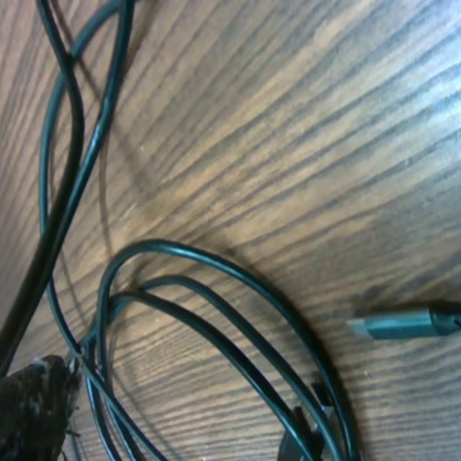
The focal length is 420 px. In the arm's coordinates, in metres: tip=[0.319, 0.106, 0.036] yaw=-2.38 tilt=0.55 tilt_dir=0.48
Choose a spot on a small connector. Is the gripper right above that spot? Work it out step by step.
Small connector: pixel (447, 318)
Going straight down, the gripper lands at: (358, 304)
Offset right in the picture ≈ 0.027 m
Offset up in the picture ≈ 0.005 m (measured in the arm's xy plane; from this camera angle, the point appears below the landing spot)
Picture right, in the arm's axes = (cos(yaw), sin(yaw)) = (cos(-2.38), sin(-2.38)) = (-0.724, -0.690)
Picture up, in the arm's axes = (-sin(yaw), cos(yaw)) = (0.690, -0.724)
Move = offset right · picture right + offset up · picture up = 0.027 · (-0.724, -0.690) + 0.005 · (0.690, -0.724) = (-0.016, -0.022) m
Goal = tip + move = (0.319, 0.106) + (-0.016, -0.022) = (0.303, 0.084) m
Length of the move = √((-0.016)² + (-0.022)²) = 0.027 m
Lined up (within 0.02 m)? 0.027 ≥ 0.02, so no
